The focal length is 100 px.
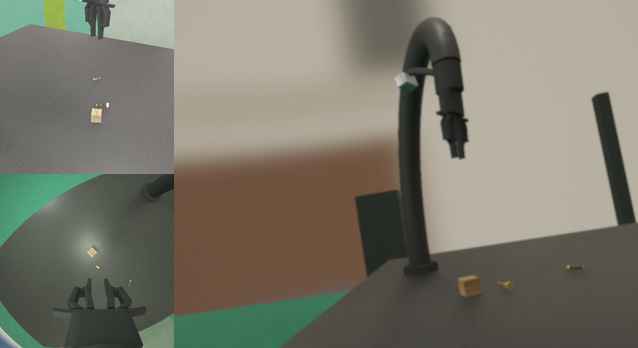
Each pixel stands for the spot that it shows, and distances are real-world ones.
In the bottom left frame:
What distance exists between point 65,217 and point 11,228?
4.442ft

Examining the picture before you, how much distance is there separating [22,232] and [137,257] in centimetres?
54.9

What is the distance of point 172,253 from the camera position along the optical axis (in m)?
0.36

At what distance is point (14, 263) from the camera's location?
467 mm

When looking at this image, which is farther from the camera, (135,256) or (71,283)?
(71,283)

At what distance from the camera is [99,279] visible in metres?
0.43

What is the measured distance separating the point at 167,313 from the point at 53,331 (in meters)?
0.80

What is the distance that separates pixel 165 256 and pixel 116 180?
0.40 meters

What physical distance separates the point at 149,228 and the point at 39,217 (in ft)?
1.55

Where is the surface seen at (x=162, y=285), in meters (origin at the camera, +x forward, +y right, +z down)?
(0.407, 0.381, 0.131)

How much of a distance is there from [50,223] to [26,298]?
46.9 cm

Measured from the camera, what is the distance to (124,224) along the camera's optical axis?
1.174 feet

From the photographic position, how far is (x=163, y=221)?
32.8 centimetres

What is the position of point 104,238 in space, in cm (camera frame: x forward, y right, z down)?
(38.2, 6.6, -8.9)

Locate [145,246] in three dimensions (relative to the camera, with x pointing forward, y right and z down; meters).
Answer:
(0.370, 0.242, -0.058)

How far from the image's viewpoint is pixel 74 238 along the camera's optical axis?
0.40 meters

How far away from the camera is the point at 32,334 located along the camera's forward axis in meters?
0.66

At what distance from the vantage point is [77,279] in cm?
44.3

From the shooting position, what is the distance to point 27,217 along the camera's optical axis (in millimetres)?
1112
